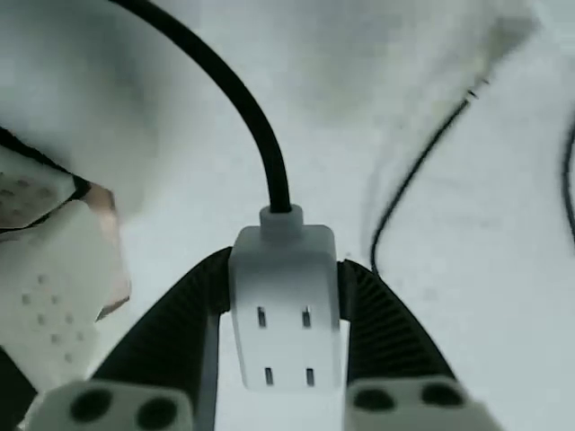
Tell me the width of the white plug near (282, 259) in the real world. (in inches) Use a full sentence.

Side to side, the width of the white plug near (282, 259) is about 1.2 in.

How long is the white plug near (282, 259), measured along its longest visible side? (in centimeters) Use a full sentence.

From one end to the other, the white plug near (282, 259) is roughly 5.6 cm.

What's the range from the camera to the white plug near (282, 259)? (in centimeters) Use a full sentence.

The depth of the white plug near (282, 259) is 11.7 cm.

